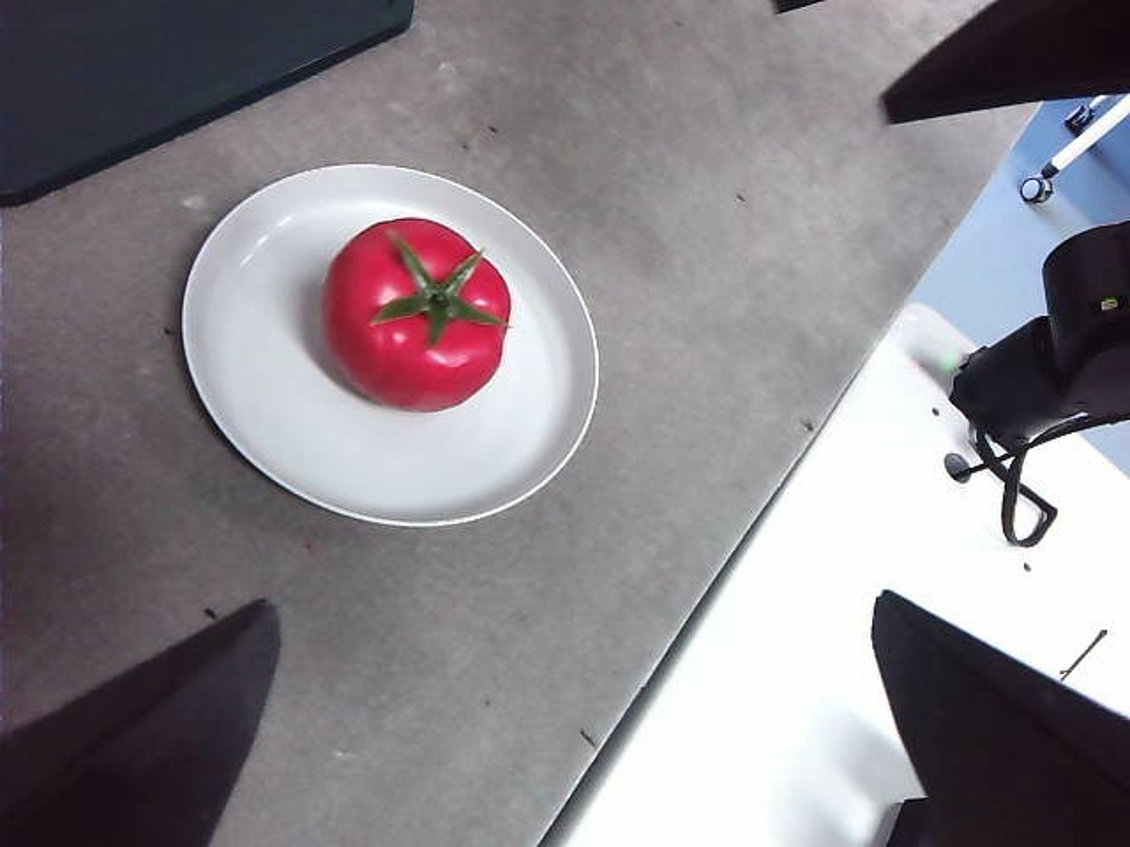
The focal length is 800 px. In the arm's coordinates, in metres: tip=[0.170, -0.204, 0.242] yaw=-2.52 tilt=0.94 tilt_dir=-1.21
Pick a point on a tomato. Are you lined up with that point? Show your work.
Tomato: pixel (414, 304)
Going straight down, the gripper lands at: (390, 787)
Offset right in the picture: about -0.019 m (measured in the arm's xy plane; from this camera angle, the point appears right of the landing spot)
Offset up in the picture: about 0.172 m
Picture right, in the arm's axes = (cos(yaw), sin(yaw)) = (cos(-2.52), sin(-2.52)) = (-0.813, -0.582)
Picture up, in the arm's axes = (-sin(yaw), cos(yaw)) = (0.582, -0.813)
Move = offset right * picture right + offset up * picture up = -0.019 * (-0.813, -0.582) + 0.172 * (0.582, -0.813) = (0.116, -0.129) m
Goal = tip + move = (0.170, -0.204) + (0.116, -0.129) = (0.286, -0.333) m
Length of the move = sqrt(0.116^2 + (-0.129)^2) = 0.173 m
Lined up (within 0.02 m)? 0.173 >= 0.02, so no
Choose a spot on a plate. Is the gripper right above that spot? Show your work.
Plate: pixel (366, 459)
Going straight down, the gripper lands at: (390, 787)
Offset right in the picture: about -0.027 m
Offset up in the picture: about 0.127 m
Picture right, in the arm's axes = (cos(yaw), sin(yaw)) = (cos(-2.52), sin(-2.52)) = (-0.813, -0.582)
Picture up, in the arm's axes = (-sin(yaw), cos(yaw)) = (0.582, -0.813)
Move = offset right * picture right + offset up * picture up = -0.027 * (-0.813, -0.582) + 0.127 * (0.582, -0.813) = (0.096, -0.088) m
Goal = tip + move = (0.170, -0.204) + (0.096, -0.088) = (0.266, -0.292) m
Length of the move = sqrt(0.096^2 + (-0.088)^2) = 0.130 m
Lined up (within 0.02 m)? 0.130 >= 0.02, so no
